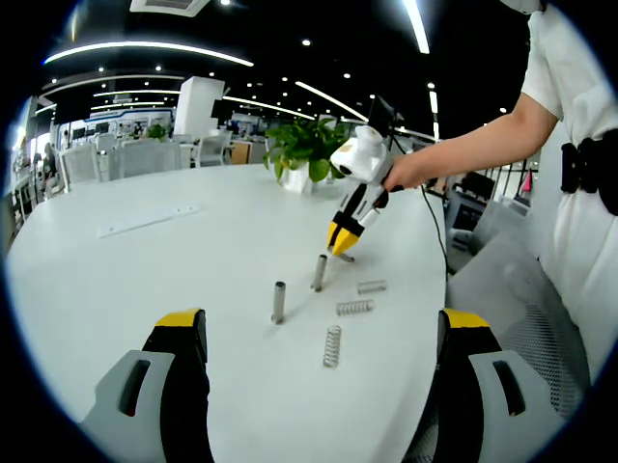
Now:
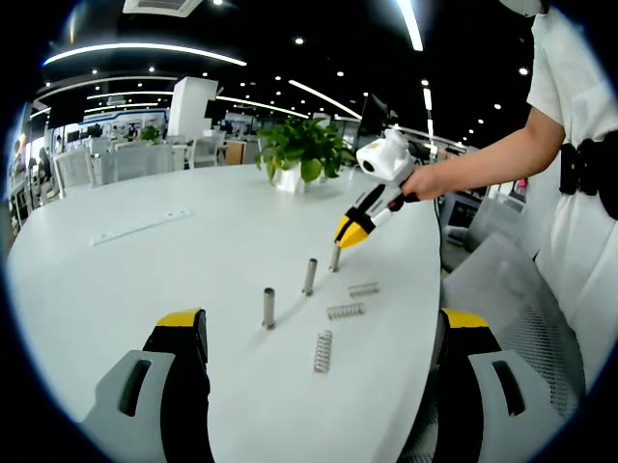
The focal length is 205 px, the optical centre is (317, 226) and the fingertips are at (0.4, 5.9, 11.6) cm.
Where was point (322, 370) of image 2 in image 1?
[331, 365]
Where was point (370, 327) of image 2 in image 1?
[377, 324]
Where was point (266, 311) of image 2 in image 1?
[277, 304]
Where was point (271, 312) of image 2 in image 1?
[282, 306]
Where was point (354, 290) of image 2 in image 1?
[363, 287]
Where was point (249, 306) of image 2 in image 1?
[257, 301]
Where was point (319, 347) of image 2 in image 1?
[328, 342]
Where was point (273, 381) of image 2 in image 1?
[282, 375]
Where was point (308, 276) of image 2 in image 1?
[317, 272]
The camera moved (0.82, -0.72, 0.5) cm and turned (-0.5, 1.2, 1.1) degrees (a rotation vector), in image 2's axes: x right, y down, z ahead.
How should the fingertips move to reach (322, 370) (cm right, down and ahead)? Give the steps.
Match in image 1: (331, 365)
Lens distortion: too large to triangulate
Depth by eye ≈ 18.0 cm
Right of the camera ≈ 0.5 cm
Down from the camera ≈ 15.5 cm
From the fingertips = (right, down, depth) - fingertips = (0.5, 15.5, 18.0) - (0.4, 5.9, 11.6) = (0.1, 9.6, 6.4) cm
If I closed now, would that point be between the fingertips? no
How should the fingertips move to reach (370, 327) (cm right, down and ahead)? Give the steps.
Match in image 1: (377, 324)
Lens distortion: too large to triangulate
Depth by eye ≈ 24.8 cm
Right of the camera ≈ 7.1 cm
Down from the camera ≈ 13.7 cm
From the fingertips = (right, down, depth) - fingertips = (7.1, 13.7, 24.8) - (0.4, 5.9, 11.6) = (6.7, 7.8, 13.2) cm
If I closed now, would that point be between the fingertips? no
